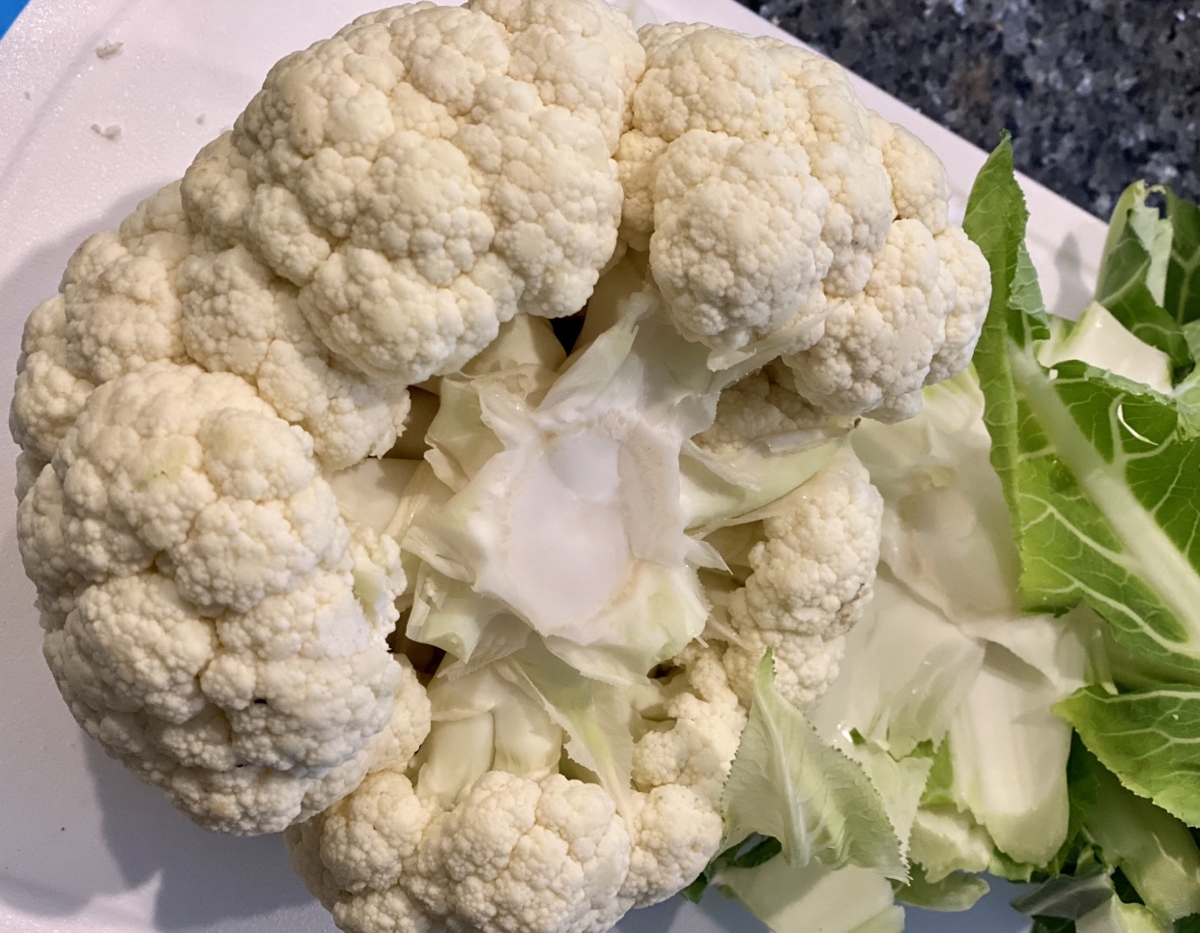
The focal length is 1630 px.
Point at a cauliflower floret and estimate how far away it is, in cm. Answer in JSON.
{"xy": [213, 600], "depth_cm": 28.2}
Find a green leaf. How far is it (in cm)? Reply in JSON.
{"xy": [806, 790], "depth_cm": 33.4}
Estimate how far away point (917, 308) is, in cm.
31.3
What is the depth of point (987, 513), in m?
0.377
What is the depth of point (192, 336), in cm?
29.2
